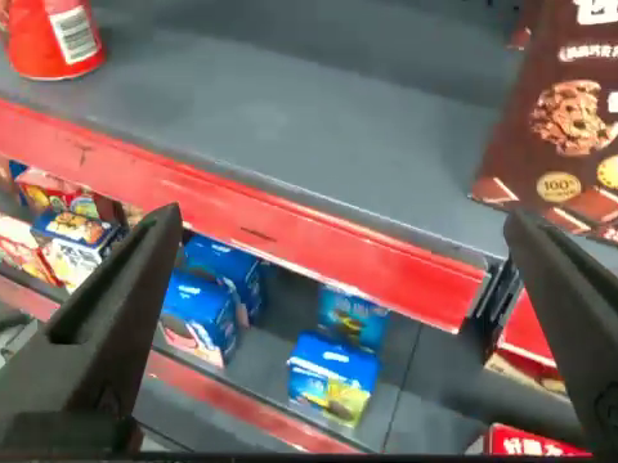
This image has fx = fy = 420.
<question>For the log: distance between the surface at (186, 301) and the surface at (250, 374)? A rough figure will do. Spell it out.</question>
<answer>one hundred fifty-one millimetres</answer>
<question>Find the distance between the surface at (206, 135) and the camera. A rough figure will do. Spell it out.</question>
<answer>two hundred seventy-six millimetres</answer>
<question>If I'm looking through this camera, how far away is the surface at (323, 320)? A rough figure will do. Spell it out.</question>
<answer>six hundred fourteen millimetres</answer>
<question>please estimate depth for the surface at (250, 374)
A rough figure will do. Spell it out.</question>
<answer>five hundred ninety-six millimetres</answer>
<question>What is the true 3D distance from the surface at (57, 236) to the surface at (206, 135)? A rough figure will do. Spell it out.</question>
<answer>three hundred ninety-five millimetres</answer>
